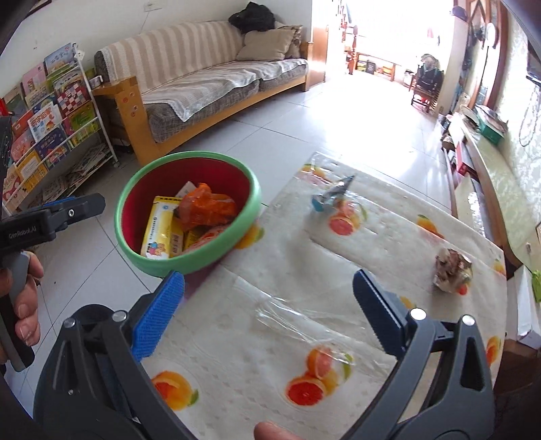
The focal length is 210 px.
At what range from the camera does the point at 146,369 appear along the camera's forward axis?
160 millimetres

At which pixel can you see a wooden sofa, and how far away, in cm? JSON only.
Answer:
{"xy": [210, 87], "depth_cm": 98.8}

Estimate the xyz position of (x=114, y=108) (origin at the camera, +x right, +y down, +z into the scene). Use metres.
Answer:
(-1.020, -0.685, 0.964)

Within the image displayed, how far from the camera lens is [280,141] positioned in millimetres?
1277

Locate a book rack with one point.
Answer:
(47, 118)

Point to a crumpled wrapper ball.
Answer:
(451, 269)

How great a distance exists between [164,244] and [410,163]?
4.995 feet

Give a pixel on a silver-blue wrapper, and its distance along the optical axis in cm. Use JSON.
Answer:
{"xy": [329, 197], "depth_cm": 29.6}

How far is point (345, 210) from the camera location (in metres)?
0.32

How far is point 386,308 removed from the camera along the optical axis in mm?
70

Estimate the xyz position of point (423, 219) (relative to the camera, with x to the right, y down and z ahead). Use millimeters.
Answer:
(285, 13, 307)

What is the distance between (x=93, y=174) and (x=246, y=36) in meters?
1.84

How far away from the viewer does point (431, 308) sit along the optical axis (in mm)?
203

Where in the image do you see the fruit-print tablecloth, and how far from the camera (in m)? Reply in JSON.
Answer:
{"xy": [271, 338], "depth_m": 0.200}

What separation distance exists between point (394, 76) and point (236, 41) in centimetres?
362.8

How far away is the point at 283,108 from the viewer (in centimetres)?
164.8

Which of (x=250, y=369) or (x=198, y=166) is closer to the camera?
(x=250, y=369)

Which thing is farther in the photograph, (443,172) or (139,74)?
(443,172)

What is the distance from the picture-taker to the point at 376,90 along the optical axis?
240.4 centimetres

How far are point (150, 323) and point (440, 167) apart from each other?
184.6 centimetres

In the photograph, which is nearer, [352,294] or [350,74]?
[352,294]

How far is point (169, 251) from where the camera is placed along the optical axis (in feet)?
0.96

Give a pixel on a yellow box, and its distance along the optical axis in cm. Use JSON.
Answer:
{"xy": [159, 230], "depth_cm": 30.0}
